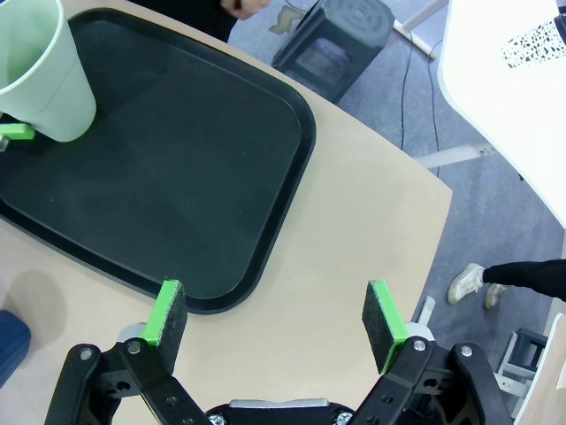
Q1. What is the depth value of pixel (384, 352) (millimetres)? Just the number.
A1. 107

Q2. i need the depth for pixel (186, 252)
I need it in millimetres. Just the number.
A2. 317

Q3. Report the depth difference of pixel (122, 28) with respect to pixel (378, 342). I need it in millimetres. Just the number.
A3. 181

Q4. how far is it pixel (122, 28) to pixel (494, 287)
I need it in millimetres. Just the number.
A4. 2048

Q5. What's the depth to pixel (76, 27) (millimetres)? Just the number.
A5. 274

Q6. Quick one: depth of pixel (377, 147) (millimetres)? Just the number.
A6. 395

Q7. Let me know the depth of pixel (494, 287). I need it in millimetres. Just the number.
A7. 1596

